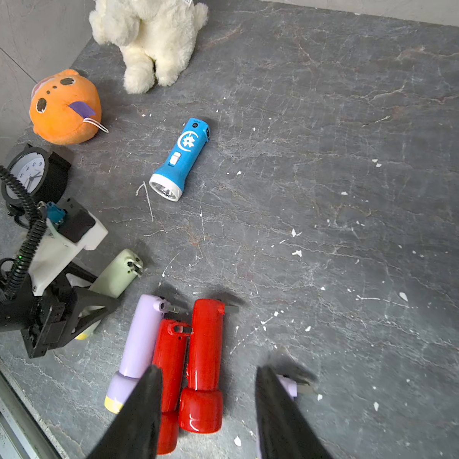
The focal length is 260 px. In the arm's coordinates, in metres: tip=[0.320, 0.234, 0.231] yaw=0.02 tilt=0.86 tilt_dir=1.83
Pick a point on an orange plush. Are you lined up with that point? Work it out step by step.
Orange plush: at (65, 112)
Spot straight below the gripper: (263, 350)
Offset right in the picture ≈ -0.275 m
Offset up in the picture ≈ 0.310 m
Picture right, in the arm's axes = (cos(yaw), sin(yaw)) = (cos(0.02), sin(0.02)) = (1.000, 0.020)
Picture up, in the arm's axes = (-sin(yaw), cos(yaw)) = (-0.020, 1.000)
Move = offset right × picture right + offset up × picture up = -0.275 × (1.000, 0.020) + 0.310 × (-0.020, 1.000) = (-0.281, 0.304) m
Goal = tip + move = (0.320, 0.234) + (-0.281, 0.304) = (0.039, 0.538) m
Length of the move = √((-0.281)² + 0.304²) = 0.414 m
Lined up (within 0.02 m)? 0.414 ≥ 0.02, so no
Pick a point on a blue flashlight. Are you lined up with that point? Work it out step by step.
Blue flashlight: at (167, 179)
Spot straight below the gripper: (263, 350)
Offset right in the picture ≈ -0.111 m
Offset up in the picture ≈ 0.194 m
Picture right, in the arm's axes = (cos(yaw), sin(yaw)) = (cos(0.02), sin(0.02)) = (1.000, 0.020)
Picture up, in the arm's axes = (-sin(yaw), cos(yaw)) = (-0.020, 1.000)
Move = offset right × picture right + offset up × picture up = -0.111 × (1.000, 0.020) + 0.194 × (-0.020, 1.000) = (-0.115, 0.192) m
Goal = tip + move = (0.320, 0.234) + (-0.115, 0.192) = (0.205, 0.426) m
Length of the move = √((-0.115)² + 0.192²) = 0.224 m
Lined up (within 0.02 m)? 0.224 ≥ 0.02, so no
